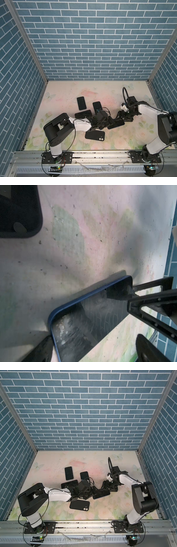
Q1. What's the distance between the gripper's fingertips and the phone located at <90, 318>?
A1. The gap is 3.6cm.

